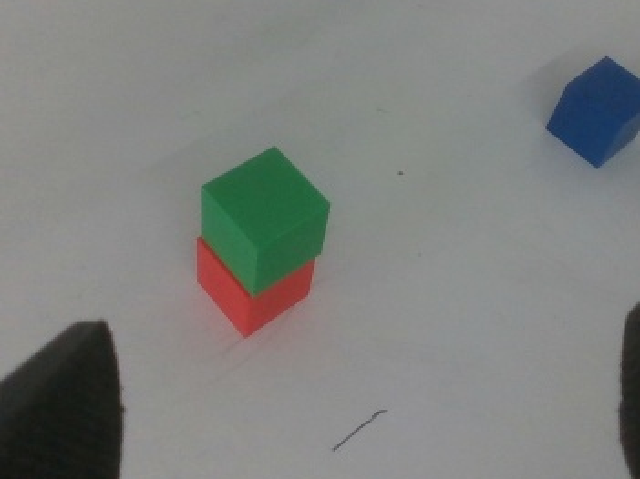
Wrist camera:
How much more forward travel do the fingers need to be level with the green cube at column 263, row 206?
It's 300 mm.
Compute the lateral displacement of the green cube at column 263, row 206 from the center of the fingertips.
That's 50 mm to the left.
